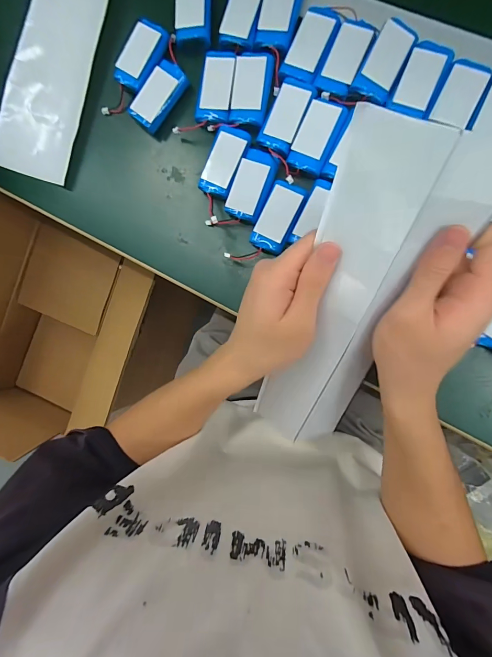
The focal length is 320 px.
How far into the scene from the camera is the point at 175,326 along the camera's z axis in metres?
0.87

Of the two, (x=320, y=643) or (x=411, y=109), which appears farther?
(x=411, y=109)

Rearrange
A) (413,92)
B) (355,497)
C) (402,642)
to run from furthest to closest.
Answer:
(355,497)
(413,92)
(402,642)

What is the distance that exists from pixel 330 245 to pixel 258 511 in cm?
23.7

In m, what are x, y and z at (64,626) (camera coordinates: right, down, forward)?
(-0.097, 0.160, 0.174)

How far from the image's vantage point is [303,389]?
312 millimetres

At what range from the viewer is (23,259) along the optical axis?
658 mm

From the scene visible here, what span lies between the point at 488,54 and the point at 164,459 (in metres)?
0.47

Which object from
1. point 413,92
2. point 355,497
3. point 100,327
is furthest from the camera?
point 100,327

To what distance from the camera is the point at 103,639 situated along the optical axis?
0.561ft

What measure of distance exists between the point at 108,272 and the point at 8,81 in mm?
308

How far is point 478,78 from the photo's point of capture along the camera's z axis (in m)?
0.29

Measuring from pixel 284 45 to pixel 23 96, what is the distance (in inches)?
11.92

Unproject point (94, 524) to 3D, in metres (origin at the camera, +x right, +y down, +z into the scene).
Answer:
(-0.107, 0.138, 0.229)

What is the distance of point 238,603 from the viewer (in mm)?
200

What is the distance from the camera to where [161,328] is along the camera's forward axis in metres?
0.84

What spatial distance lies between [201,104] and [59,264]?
1.570 ft

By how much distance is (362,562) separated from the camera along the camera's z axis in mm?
266

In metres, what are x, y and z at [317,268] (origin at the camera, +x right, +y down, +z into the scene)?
(0.049, -0.041, 0.223)

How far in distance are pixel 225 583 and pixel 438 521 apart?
0.639 feet

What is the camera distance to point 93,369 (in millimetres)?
637

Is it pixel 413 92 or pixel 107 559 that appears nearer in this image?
pixel 107 559

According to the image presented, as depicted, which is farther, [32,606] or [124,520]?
[124,520]
